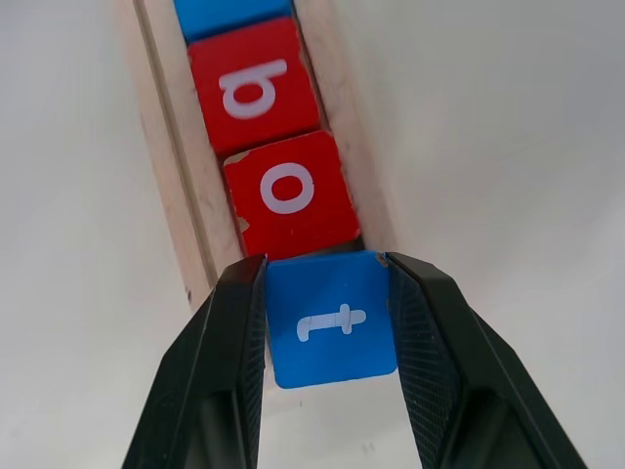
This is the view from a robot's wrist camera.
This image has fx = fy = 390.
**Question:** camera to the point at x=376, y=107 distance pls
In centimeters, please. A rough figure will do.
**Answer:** 12 cm

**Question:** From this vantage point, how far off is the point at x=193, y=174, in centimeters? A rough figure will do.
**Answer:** 11 cm

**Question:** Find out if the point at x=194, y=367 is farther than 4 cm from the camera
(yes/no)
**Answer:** yes

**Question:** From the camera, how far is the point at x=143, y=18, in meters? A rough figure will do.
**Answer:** 0.11 m

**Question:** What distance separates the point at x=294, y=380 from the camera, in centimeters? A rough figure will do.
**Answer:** 10 cm

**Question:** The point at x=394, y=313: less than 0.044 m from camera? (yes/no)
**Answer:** no

